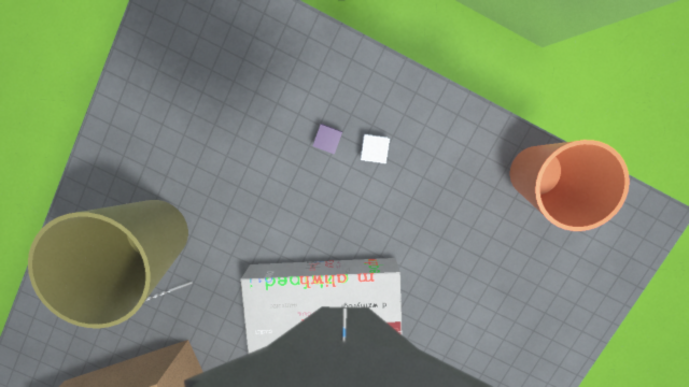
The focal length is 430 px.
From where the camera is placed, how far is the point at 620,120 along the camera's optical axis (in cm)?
101.6

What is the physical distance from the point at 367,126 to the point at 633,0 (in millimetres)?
531

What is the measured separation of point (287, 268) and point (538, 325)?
0.801ft

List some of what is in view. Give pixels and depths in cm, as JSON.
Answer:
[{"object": "cube", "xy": [327, 139], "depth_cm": 35.6}, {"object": "cup", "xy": [104, 260], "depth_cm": 35.6}, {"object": "box", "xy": [315, 287], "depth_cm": 36.1}]

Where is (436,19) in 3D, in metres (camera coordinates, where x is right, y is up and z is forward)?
(0.212, 0.400, 0.978)

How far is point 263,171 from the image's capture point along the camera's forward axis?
1.250ft

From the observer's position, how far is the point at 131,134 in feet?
1.24

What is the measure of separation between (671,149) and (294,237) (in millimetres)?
1059

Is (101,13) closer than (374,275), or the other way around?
(374,275)

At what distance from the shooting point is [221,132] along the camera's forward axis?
375mm

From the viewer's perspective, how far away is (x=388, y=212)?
0.39 meters

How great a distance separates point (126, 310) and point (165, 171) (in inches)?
5.05

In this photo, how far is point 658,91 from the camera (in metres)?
1.00

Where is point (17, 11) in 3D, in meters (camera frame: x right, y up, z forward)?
(-0.756, 0.422, 0.985)

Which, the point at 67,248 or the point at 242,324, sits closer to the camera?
the point at 67,248

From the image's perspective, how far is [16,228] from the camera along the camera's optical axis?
1081 mm

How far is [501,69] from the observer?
1.00 meters

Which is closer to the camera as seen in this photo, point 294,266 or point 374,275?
point 374,275
